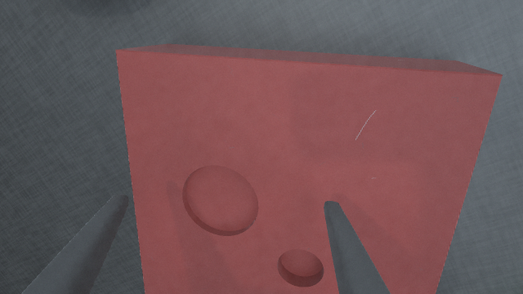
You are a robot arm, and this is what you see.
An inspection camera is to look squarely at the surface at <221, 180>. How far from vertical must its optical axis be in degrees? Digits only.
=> 0
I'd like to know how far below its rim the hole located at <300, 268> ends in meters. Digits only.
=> 0.007
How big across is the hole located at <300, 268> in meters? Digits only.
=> 0.021
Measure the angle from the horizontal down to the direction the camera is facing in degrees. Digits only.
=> 66
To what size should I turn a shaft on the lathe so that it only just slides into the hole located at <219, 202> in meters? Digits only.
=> 0.035
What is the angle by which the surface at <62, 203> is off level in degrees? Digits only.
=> 0
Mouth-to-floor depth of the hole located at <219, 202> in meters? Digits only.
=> 0.004
